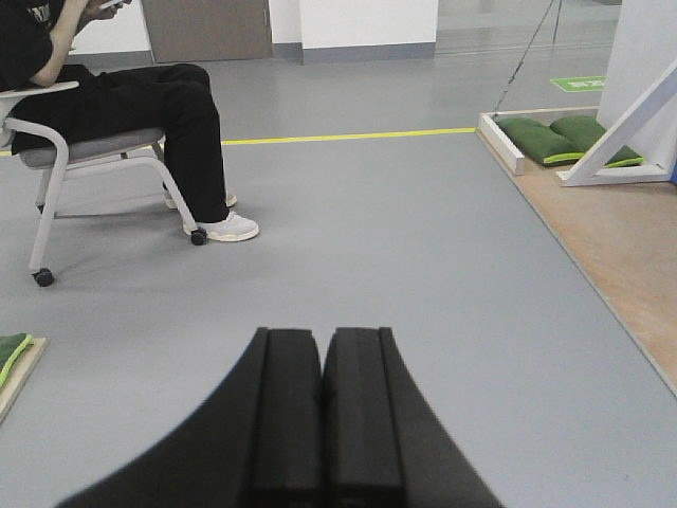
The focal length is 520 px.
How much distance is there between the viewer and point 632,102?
2202mm

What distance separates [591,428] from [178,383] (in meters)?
0.938

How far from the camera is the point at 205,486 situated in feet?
0.261

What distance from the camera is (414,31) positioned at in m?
3.683

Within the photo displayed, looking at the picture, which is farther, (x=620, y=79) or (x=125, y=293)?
(x=620, y=79)

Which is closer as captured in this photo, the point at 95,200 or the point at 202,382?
the point at 202,382

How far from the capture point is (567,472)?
1.036 meters

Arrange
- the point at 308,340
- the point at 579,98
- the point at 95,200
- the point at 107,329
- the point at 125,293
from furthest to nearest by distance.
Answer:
the point at 579,98 → the point at 95,200 → the point at 125,293 → the point at 107,329 → the point at 308,340

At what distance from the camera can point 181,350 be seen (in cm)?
137.3

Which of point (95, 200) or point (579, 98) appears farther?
point (579, 98)

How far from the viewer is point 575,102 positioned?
2883 millimetres

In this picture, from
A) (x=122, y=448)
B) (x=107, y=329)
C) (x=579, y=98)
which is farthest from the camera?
(x=579, y=98)

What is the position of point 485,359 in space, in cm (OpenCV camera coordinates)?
(39.0, 31.8, 130.3)

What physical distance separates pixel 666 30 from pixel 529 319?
1.334 metres

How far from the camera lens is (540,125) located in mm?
2356

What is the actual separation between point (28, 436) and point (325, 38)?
3.179 metres

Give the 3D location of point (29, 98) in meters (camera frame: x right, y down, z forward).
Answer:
(-0.814, -0.361, 1.437)

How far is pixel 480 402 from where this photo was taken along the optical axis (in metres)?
1.190

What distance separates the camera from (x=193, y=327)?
1.450m

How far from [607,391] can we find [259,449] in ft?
4.354

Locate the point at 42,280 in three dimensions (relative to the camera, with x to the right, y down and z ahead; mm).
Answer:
(-869, 152, 1607)

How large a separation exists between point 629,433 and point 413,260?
75.1 centimetres

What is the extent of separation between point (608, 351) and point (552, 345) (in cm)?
12.9
